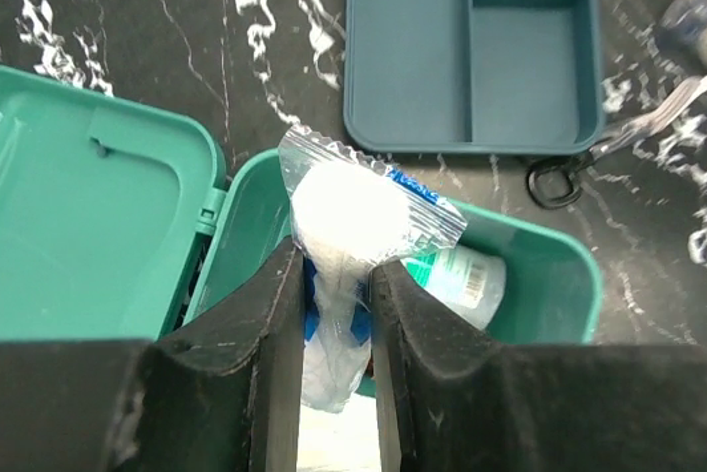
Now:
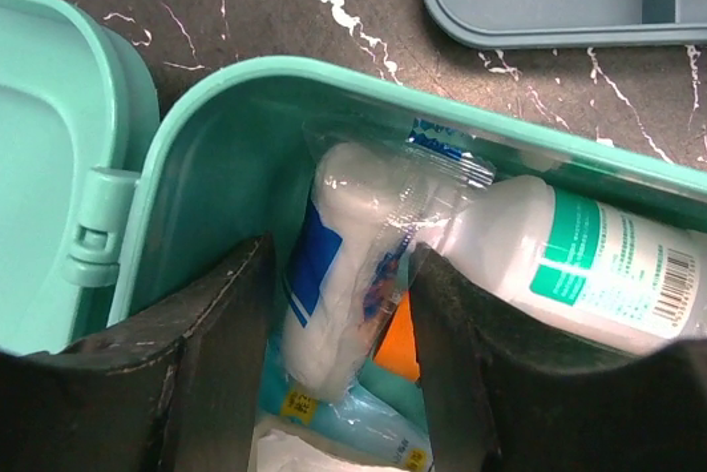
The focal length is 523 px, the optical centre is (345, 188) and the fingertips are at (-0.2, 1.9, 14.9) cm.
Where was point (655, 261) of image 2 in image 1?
[465, 265]
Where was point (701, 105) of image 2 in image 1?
[499, 188]
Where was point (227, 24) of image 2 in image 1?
[229, 132]
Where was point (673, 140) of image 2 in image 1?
[485, 206]
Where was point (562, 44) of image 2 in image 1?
[424, 151]
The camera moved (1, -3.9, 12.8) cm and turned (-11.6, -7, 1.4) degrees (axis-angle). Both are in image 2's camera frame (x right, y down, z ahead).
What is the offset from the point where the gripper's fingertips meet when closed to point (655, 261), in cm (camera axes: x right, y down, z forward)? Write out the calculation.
Match in image 1: (465, 265)
Lens distortion: small
Without the rotation = (465, 265) rotated by (11.6, 7, -1.4) degrees = (534, 155)
Parallax in x = 534 − 655 = -121 px
Pixels from centre = 534 − 345 = 189 px
Depth = (focal length × move right − pixels from centre × move ahead) / parallax = (523 × 1 − 189 × 12.8) / (-121) = (523 − 2419.2) / (-121) = -1896.2 / (-121) = 15.7 cm
Right of the camera = (x − centre x) × depth / focal length = (655 − 345) × 15.7 / 523 = 9.3 cm
Down from the camera = (y − centre y) × depth / focal length = (261 − 188) × 15.7 / 523 = 2.2 cm
From the fingertips = (right, down, depth) − fingertips = (9.3, 2.2, 15.7) − (-0.2, 1.9, 14.9) = (9.5, 0.3, 0.8) cm
Between the fingers? no
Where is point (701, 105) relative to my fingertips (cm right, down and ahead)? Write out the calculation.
Match in image 1: (499, 188)
Lens distortion: small
Without the rotation = (499, 188) rotated by (11.6, 7, -1.4) degrees = (575, 73)
Parallax in x = 575 − 701 = -126 px
Pixels from centre = 575 − 345 = 230 px
Depth = (focal length × move right − pixels from centre × move ahead) / parallax = (523 × 1 − 230 × 12.8) / (-126) = (523 − 2944) / (-126) = -2421 / (-126) = 19.2 cm
Right of the camera ≈ 13.3 cm
Down from the camera ≈ -3.1 cm
From the fingertips = (right, down, depth) − fingertips = (13.3, -3.1, 19.2) − (-0.2, 1.9, 14.9) = (13.5, -5.0, 4.3) cm
Between the fingers? no
